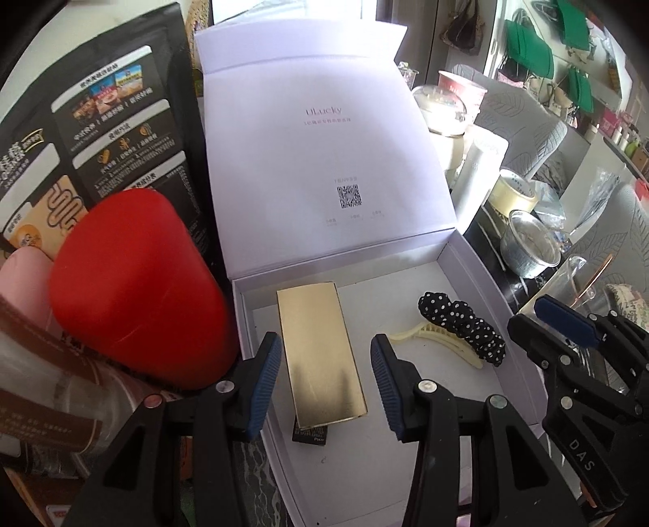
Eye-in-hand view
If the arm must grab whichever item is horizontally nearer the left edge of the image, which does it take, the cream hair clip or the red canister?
The red canister.
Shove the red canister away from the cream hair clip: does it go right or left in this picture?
Left.
